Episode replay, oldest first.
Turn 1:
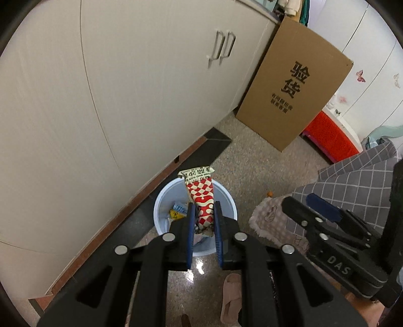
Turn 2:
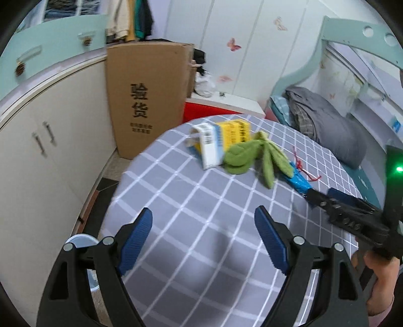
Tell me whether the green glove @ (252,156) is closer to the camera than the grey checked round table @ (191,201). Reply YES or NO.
NO

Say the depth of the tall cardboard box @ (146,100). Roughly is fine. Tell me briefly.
Depth: 76cm.

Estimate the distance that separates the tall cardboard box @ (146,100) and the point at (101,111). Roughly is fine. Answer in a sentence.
They're about 29cm apart.

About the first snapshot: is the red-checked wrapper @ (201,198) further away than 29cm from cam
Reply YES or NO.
NO

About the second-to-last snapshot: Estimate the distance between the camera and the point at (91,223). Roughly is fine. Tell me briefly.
40cm or so.

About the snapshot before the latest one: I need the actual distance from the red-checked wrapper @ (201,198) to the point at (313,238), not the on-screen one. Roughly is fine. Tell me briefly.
10cm

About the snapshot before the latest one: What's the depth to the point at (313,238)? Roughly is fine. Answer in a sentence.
That's 9cm.

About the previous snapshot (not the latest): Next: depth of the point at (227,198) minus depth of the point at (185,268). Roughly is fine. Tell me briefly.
Estimated 41cm.

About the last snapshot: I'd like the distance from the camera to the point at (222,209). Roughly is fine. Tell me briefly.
Somewhere near 18cm.

